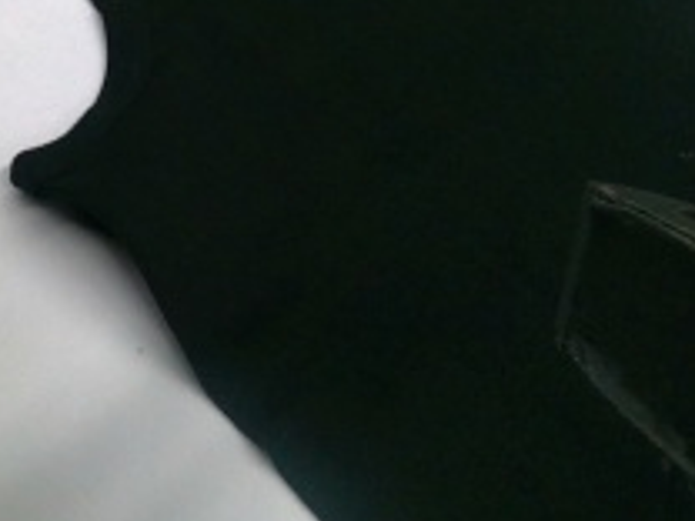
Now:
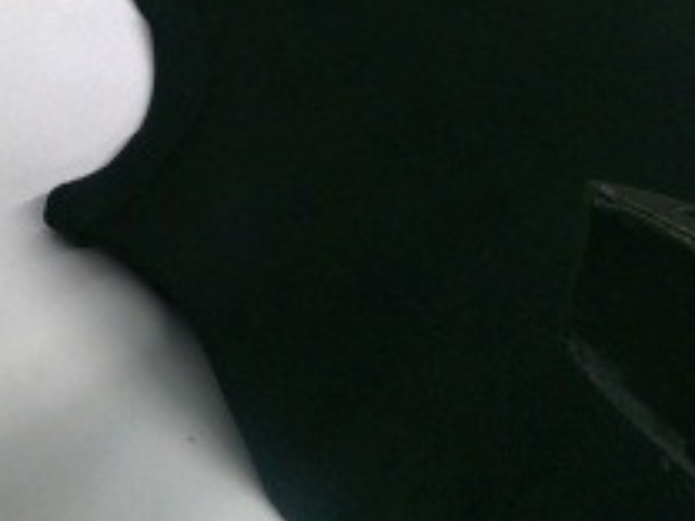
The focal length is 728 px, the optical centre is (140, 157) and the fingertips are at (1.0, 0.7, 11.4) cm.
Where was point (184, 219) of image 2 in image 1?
[131, 174]
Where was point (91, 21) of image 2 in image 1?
[52, 17]
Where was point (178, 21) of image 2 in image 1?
[127, 12]
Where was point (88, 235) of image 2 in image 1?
[47, 189]
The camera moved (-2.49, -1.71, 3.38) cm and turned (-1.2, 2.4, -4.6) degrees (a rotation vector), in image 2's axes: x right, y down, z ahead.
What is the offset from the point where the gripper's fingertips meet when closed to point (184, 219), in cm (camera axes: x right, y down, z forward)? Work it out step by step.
Same point in image 1: (131, 174)
Lens distortion: small
With the camera's turn undone = (131, 174) rotated by (1.2, -2.4, 4.6) degrees = (100, 157)
Disparity in x = 100 - 184 = -84 px
Pixels from centre = 100 - 140 = -40 px
Depth = (focal length × move right - pixels from centre × move ahead) / disparity = (728 × (-2.49) - (-40) × 3.38) / (-84) = (-1812.72 - (-135.2)) / (-84) = -1677.52 / (-84) = 20.0 cm
Right of the camera = (x - centre x) × depth / focal length = (184 - 140) × 20.0 / 728 = 1.2 cm
Down from the camera = (y - centre y) × depth / focal length = (219 - 157) × 20.0 / 728 = 1.7 cm
Offset = (right, down, depth) - fingertips = (1.2, 1.7, 20.0) - (1.0, 0.7, 11.4) = (0.2, 1.0, 8.6) cm
Between the fingers? no
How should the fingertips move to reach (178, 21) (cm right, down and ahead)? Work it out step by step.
Same point in image 1: (127, 12)
Lens distortion: small
With the camera's turn undone = (127, 12) rotated by (1.2, -2.4, 4.6) degrees = (109, -6)
Disparity in x = 109 - 178 = -69 px
Pixels from centre = 109 - 140 = -31 px
Depth = (focal length × move right - pixels from centre × move ahead) / disparity = (728 × (-2.49) - (-31) × 3.38) / (-69) = (-1812.72 - (-104.78)) / (-69) = -1707.94 / (-69) = 24.8 cm
Right of the camera = (x - centre x) × depth / focal length = (178 - 140) × 24.8 / 728 = 1.3 cm
Down from the camera = (y - centre y) × depth / focal length = (21 - 157) × 24.8 / 728 = -4.6 cm
Offset = (right, down, depth) - fingertips = (1.3, -4.6, 24.8) - (1.0, 0.7, 11.4) = (0.3, -5.3, 13.4) cm
Between the fingers? no
